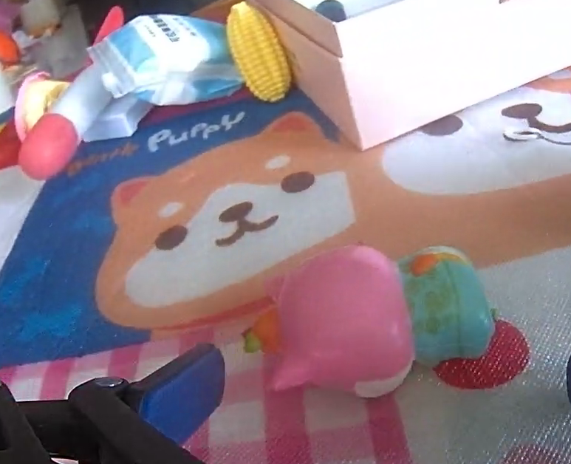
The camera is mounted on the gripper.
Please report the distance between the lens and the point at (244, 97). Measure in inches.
approx. 14.2 inches
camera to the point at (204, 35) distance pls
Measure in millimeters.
approx. 334 millimeters
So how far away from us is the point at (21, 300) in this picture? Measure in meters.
approx. 0.251 meters
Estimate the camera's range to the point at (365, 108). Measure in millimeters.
approx. 258 millimeters
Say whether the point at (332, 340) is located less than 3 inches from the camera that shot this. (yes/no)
no
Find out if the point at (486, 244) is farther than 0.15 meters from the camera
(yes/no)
yes
